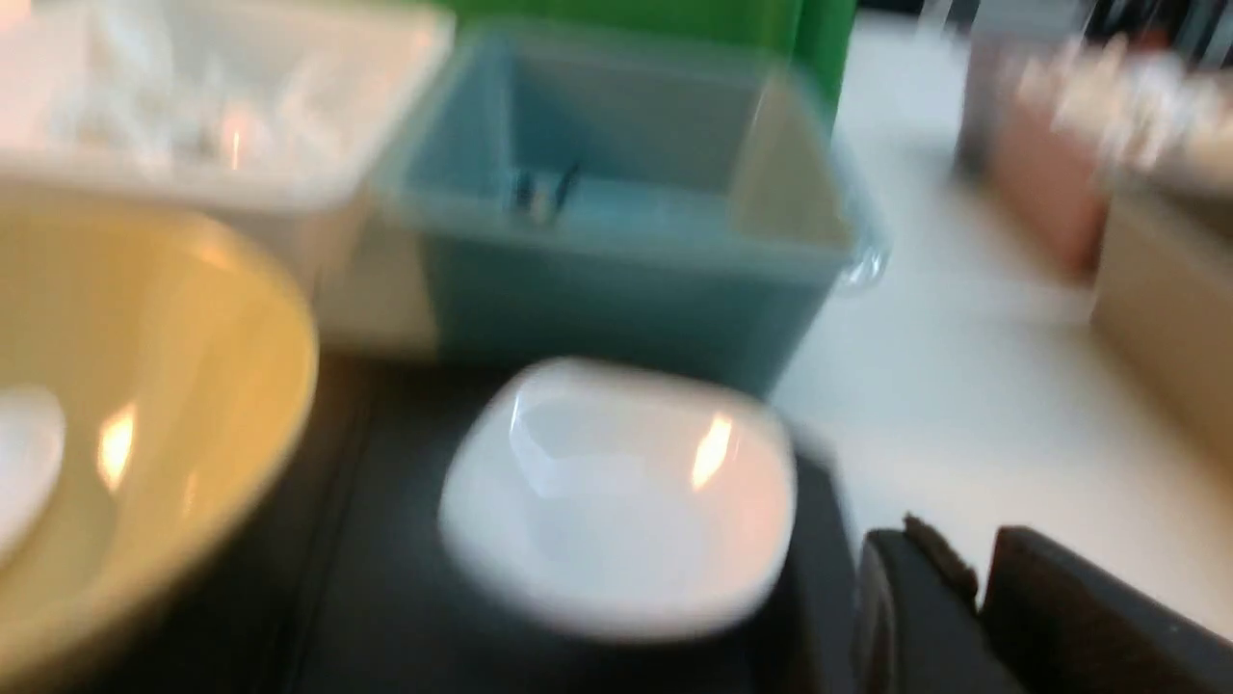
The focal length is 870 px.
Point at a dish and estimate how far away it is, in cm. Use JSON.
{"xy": [616, 497], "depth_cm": 36.7}
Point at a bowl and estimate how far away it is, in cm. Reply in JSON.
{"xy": [144, 406], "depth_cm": 33.3}
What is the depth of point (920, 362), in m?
0.510
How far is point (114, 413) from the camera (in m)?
0.334
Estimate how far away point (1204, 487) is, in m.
0.441
